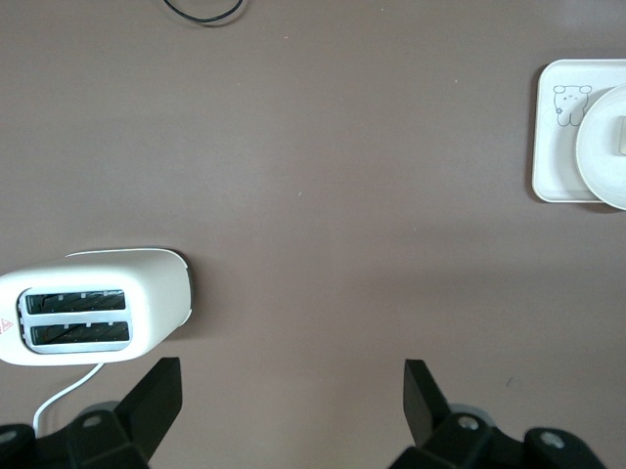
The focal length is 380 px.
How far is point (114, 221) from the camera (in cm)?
62.5
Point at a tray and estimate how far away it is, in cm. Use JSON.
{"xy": [572, 85], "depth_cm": 59.4}
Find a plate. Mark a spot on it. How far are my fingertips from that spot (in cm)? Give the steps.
Where the fingertips would meet: at (292, 381), depth ≈ 16.4 cm
Plate: at (601, 161), depth ≈ 60.6 cm
Forward = object depth - fingertip depth = 60.6 - 16.4 = 44.2 cm
Right of the fingertips ≈ 47.0 cm
Down from the fingertips ≈ -18.7 cm
Straight-line distance = √(forward² + right² + down²) = √(44.2² + 47.0² + (-18.7)²) = 67.2 cm
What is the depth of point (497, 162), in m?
0.611
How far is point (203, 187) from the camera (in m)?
0.618
